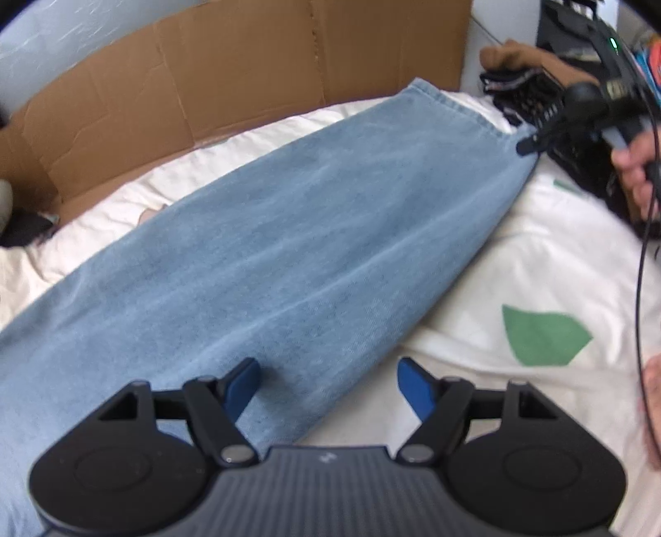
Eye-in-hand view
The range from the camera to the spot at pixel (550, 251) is 21 centimeters.
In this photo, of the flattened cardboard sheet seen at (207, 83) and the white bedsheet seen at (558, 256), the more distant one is the flattened cardboard sheet.
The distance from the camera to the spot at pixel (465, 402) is 9 centimeters.
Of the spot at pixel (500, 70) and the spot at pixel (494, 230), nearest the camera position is the spot at pixel (494, 230).
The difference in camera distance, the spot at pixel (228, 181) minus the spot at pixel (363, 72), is -9 centimeters.
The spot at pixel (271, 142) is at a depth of 35 centimeters.
